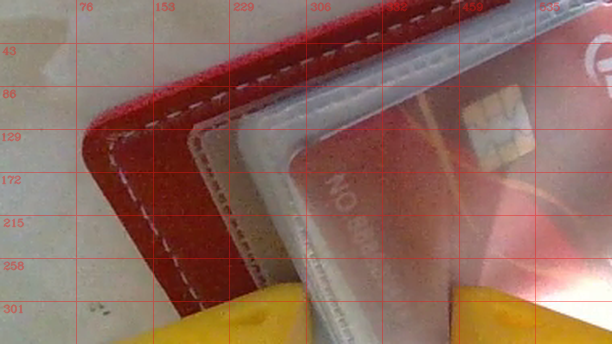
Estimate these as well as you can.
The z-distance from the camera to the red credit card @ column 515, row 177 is 0.087 metres.
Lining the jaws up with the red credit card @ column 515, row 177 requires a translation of 0.018 metres to the right and 0.023 metres up.
